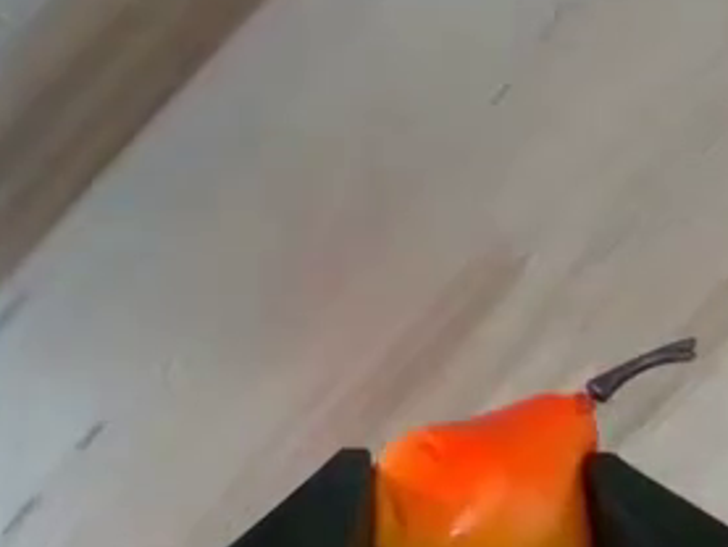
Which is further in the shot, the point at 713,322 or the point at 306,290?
the point at 713,322

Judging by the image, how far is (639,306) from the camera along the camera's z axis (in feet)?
0.455

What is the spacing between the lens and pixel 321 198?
11.9 cm

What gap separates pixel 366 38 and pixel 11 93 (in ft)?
0.145

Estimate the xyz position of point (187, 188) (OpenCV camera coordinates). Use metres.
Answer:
(-0.023, -0.011, 0.113)

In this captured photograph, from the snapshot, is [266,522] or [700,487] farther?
[700,487]

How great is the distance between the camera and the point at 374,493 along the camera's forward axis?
3.64 inches

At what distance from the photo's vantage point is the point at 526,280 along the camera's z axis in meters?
0.131

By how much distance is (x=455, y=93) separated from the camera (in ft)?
0.392

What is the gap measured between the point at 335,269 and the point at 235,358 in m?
0.019

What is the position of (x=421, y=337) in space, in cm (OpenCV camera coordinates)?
(0.9, 1.0, 12.9)

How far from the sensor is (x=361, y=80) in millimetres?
116

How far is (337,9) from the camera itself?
11.2cm

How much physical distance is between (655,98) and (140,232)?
77 millimetres

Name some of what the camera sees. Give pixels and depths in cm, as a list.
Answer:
- orange pear [484,540]: 8.6 cm

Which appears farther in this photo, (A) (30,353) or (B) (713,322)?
(B) (713,322)

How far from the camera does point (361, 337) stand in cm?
12.7
